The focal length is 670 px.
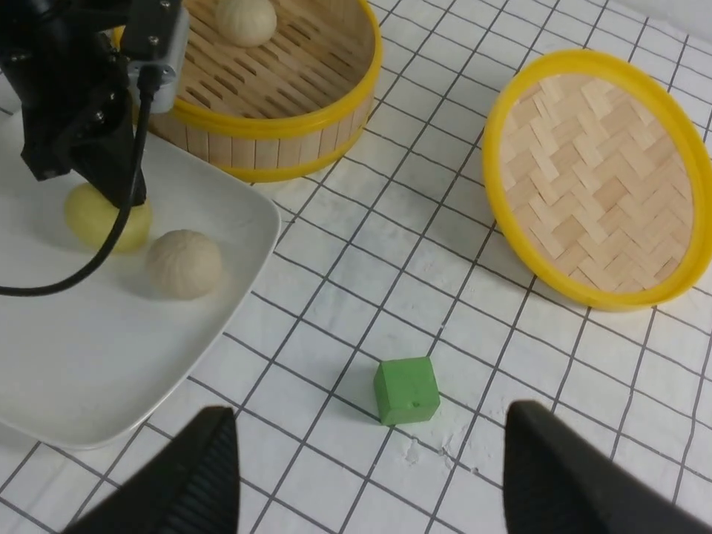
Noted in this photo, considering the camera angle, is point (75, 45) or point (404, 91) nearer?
point (75, 45)

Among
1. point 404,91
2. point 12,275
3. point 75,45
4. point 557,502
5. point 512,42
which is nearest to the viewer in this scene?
point 557,502

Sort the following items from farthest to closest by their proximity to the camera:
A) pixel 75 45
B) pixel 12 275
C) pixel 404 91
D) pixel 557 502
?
pixel 404 91 → pixel 12 275 → pixel 75 45 → pixel 557 502

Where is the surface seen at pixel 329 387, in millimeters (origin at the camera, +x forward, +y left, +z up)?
(472, 19, -85)

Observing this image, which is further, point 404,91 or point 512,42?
point 512,42

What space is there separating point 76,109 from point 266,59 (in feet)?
0.819

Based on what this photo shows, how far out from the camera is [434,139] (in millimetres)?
623

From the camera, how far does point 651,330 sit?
54.1 cm

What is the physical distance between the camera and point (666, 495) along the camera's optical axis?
0.466m

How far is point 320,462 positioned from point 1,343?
0.748ft

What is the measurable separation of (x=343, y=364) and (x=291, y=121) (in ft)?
0.625

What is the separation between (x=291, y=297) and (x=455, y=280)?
133 mm

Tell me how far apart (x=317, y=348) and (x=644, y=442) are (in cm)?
24.3

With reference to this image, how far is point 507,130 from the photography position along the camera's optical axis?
1.802 ft

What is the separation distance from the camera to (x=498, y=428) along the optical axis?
0.475m

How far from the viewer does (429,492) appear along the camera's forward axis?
1.448 feet

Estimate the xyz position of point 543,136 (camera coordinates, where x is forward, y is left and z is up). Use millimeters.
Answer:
(572, -157, 110)

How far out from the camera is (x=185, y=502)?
0.086 meters

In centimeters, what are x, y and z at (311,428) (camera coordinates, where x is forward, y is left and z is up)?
(45.4, 3.0, -11.0)

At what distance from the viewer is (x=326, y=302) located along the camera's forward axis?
51.0 centimetres

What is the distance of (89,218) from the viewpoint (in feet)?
1.581

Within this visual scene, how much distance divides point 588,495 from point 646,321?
50.4cm

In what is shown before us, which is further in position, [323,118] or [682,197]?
[682,197]
